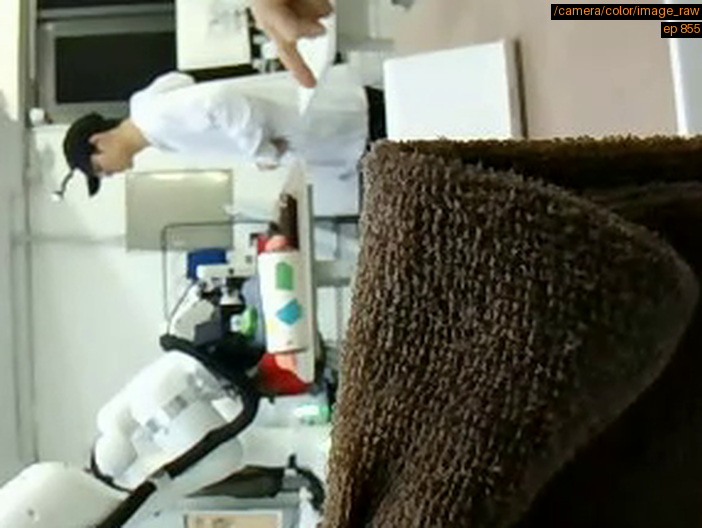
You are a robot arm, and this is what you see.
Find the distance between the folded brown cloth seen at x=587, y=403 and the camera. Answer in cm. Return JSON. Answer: {"result_cm": 10.1}
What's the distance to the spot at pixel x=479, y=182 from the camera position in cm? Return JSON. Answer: {"result_cm": 10.0}
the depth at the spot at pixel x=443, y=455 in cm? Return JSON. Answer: {"result_cm": 10.8}
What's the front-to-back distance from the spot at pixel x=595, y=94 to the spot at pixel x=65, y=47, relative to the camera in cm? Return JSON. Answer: {"result_cm": 465.8}
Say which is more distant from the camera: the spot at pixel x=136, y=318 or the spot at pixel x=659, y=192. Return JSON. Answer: {"result": "spot at pixel x=136, y=318"}
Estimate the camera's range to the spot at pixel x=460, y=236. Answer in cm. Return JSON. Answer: {"result_cm": 10.2}
